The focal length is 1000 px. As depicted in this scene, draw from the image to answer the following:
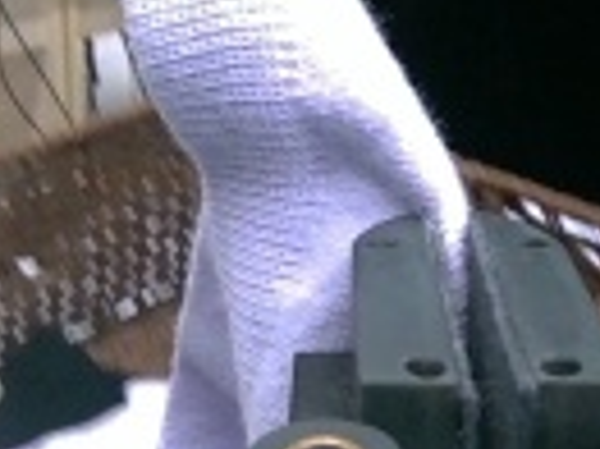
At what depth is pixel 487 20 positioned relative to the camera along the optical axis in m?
1.562

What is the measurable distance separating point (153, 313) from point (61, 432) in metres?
0.138

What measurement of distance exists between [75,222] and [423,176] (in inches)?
15.14

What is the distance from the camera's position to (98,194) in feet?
1.601

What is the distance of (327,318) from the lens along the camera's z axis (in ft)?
0.398

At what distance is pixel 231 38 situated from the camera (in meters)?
0.105

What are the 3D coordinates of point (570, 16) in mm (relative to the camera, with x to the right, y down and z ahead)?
(395, -303, 1439)

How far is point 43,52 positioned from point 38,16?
6.8cm

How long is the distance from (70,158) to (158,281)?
9.2cm

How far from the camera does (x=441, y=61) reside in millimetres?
1651

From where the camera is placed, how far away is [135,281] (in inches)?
20.41

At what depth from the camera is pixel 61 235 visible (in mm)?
477

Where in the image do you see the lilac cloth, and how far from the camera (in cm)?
(290, 130), 11.0 cm

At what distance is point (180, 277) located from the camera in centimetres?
54.4

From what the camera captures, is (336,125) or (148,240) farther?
(148,240)

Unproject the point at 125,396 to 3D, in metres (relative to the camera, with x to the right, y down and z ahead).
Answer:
(-0.071, 0.071, 0.411)

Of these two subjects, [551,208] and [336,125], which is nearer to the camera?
[336,125]
